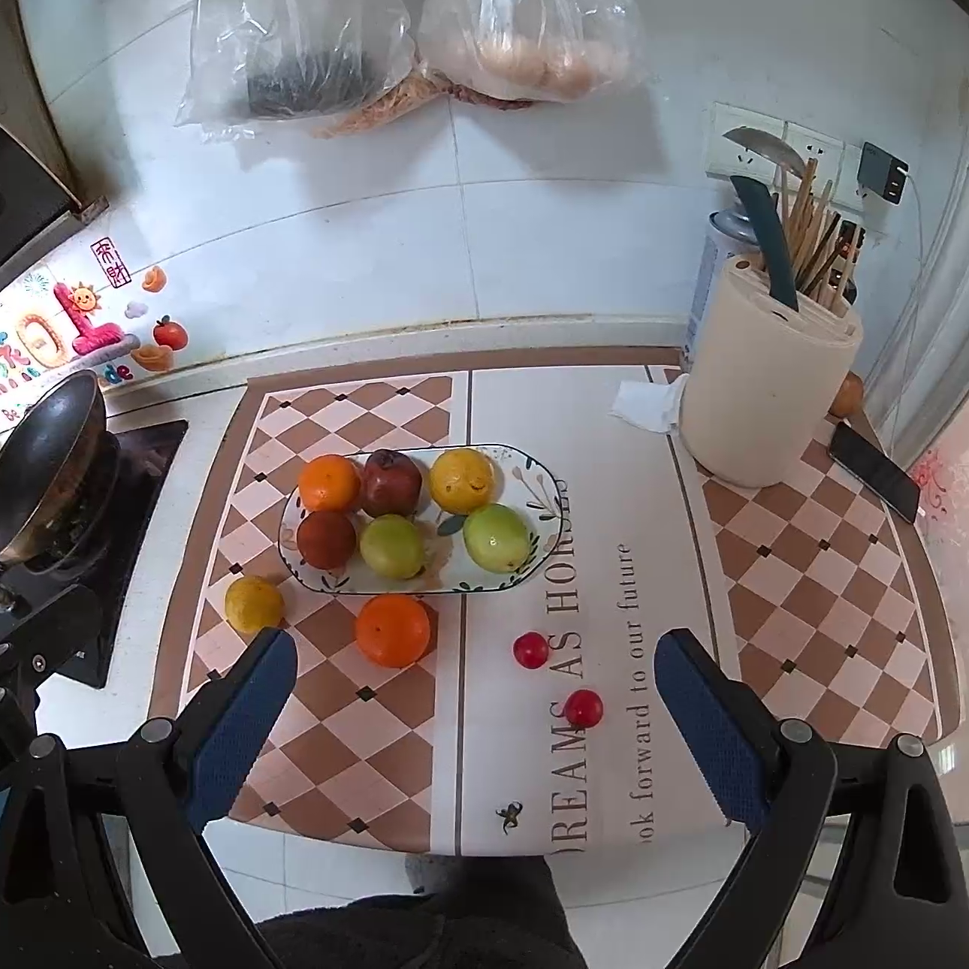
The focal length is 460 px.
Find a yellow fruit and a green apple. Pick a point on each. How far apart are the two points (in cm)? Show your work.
Yellow fruit: at (462, 475), depth ≈ 40.7 cm
Green apple: at (496, 532), depth ≈ 38.3 cm
Gap in the image plane ≈ 5.6 cm
Depth gap = 40.7 - 38.3 = 2.4 cm
Straight-line distance = √(gap in the image plane² + depth gap²) = √(5.6² + 2.4²) = 6.1 cm
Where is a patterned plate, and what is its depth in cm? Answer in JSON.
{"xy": [524, 482], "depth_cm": 45.4}
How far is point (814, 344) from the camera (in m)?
0.280
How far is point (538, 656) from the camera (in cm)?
35.9
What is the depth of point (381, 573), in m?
0.397
